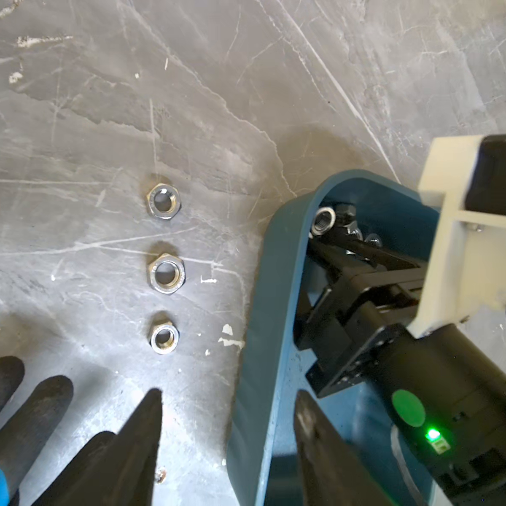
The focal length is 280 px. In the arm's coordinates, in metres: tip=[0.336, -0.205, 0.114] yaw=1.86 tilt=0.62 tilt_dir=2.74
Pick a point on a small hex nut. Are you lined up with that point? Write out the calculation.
Small hex nut: pixel (163, 190)
Going straight down, the gripper lands at: (160, 326)
Gap right in the picture ≈ 0.003 m
Gap up in the picture ≈ 0.085 m
Picture right, in the arm's axes = (cos(yaw), sin(yaw)) = (cos(1.86), sin(1.86)) = (-0.285, 0.958)
Picture up, in the arm's axes = (-sin(yaw), cos(yaw)) = (-0.958, -0.285)
Move = gap right × picture right + gap up × picture up = 0.003 × (-0.285, 0.958) + 0.085 × (-0.958, -0.285) = (-0.082, -0.021) m
New position = tip + move = (0.336, -0.205) + (-0.082, -0.021) = (0.254, -0.226) m
Distance to move = √((-0.082)² + (-0.021)²) = 0.085 m
Lined up (within 0.02 m)? 0.085 ≥ 0.02, so no
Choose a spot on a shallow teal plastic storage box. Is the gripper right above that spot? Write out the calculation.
Shallow teal plastic storage box: pixel (391, 211)
Going straight down, the gripper lands at: (160, 326)
Gap right in the picture ≈ 0.181 m
Gap up in the picture ≈ 0.075 m
Picture right, in the arm's axes = (cos(yaw), sin(yaw)) = (cos(1.86), sin(1.86)) = (-0.285, 0.958)
Picture up, in the arm's axes = (-sin(yaw), cos(yaw)) = (-0.958, -0.285)
Move = gap right × picture right + gap up × picture up = 0.181 × (-0.285, 0.958) + 0.075 × (-0.958, -0.285) = (-0.123, 0.152) m
New position = tip + move = (0.336, -0.205) + (-0.123, 0.152) = (0.213, -0.053) m
Distance to move = √((-0.123)² + 0.152²) = 0.196 m
Lined up (within 0.02 m)? 0.196 ≥ 0.02, so no
